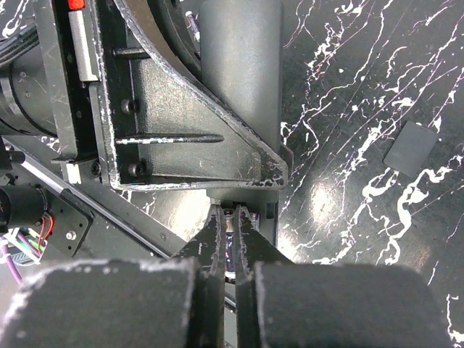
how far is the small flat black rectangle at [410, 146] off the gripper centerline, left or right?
204 millimeters to the right

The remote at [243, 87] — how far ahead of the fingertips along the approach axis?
31 millimeters

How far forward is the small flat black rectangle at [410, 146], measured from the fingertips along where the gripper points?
152 millimeters

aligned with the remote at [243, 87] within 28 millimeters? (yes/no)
no

